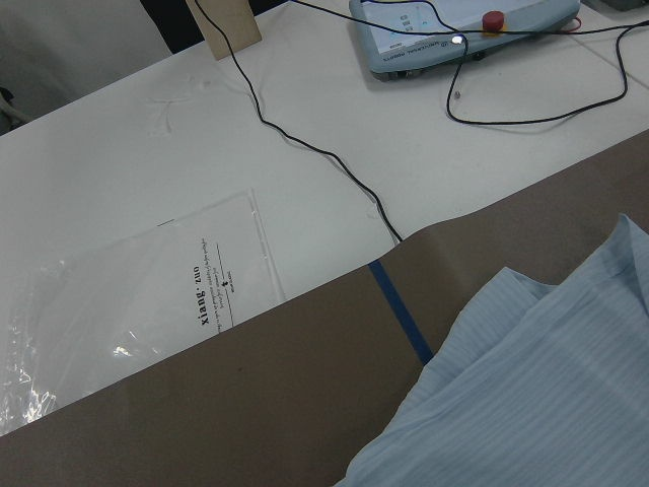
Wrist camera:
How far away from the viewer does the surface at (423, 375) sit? 32.3cm
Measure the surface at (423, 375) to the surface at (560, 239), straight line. 15.8cm
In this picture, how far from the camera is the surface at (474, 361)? 32.1cm
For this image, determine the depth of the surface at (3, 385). 54.9cm
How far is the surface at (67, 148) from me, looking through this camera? 80.9cm
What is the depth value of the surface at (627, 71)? 59.2cm
